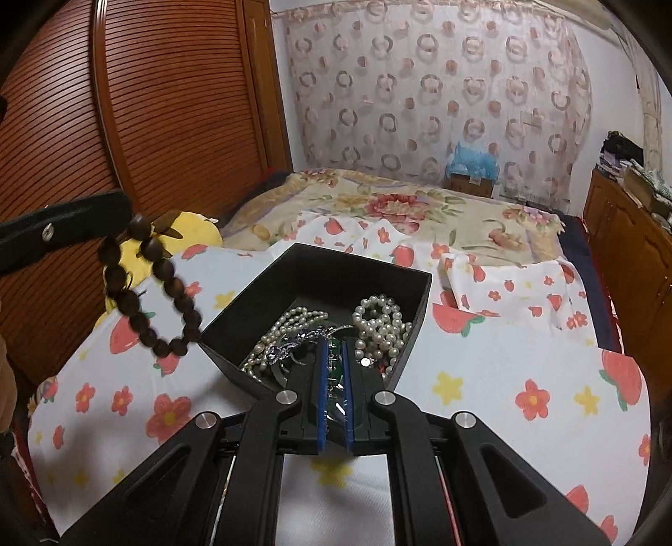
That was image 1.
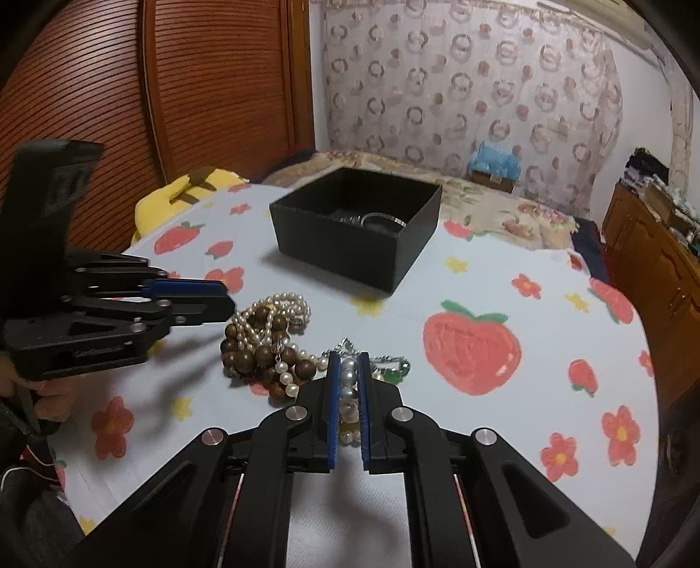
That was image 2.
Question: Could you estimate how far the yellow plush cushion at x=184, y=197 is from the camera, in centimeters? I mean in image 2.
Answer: 61.1

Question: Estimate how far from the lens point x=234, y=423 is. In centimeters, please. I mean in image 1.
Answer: 7.2

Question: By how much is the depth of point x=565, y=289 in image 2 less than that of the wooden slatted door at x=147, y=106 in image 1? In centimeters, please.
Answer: 32.3

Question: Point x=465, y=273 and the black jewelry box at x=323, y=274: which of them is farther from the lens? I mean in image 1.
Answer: point x=465, y=273

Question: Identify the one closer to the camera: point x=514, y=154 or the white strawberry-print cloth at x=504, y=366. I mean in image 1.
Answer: white strawberry-print cloth at x=504, y=366

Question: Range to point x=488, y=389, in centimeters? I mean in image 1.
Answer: 16.2

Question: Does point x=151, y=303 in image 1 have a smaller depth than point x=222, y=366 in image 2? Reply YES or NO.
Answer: NO.

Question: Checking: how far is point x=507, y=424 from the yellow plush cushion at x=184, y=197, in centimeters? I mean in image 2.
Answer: 81.3

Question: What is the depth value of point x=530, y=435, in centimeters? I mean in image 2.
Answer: 12.7

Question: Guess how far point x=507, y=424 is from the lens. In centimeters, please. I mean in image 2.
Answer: 13.5

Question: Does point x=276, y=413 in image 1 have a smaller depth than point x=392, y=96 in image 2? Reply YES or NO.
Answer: YES.

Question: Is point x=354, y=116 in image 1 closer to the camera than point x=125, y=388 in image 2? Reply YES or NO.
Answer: NO.

